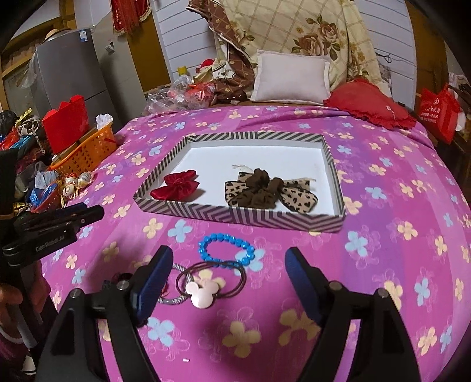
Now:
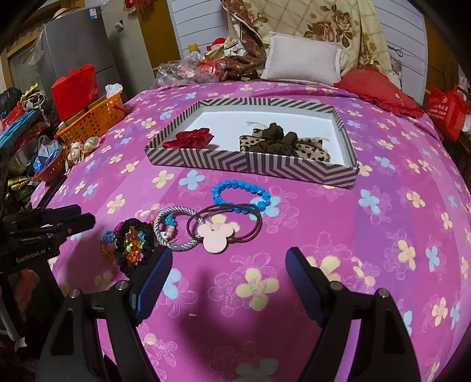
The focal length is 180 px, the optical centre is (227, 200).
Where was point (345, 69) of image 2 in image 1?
[334, 83]
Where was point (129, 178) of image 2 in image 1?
[121, 224]
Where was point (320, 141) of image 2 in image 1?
[307, 182]
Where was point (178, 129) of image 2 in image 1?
[166, 171]
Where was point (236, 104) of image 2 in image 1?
[223, 139]
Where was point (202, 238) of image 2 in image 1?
[190, 295]
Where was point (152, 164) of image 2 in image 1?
[142, 210]
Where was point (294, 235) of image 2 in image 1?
[277, 289]
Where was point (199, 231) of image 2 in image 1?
[187, 288]
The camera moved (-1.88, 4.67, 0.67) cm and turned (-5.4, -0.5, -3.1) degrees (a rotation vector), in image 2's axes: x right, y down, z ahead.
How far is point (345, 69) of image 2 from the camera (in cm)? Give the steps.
In image 1: (334, 83)
Lens distortion: too large to triangulate
Estimated depth ~ 59.9 cm
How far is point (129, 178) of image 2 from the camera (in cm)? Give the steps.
In image 1: (121, 224)
Lens distortion: too large to triangulate
Estimated depth ~ 29.0 cm
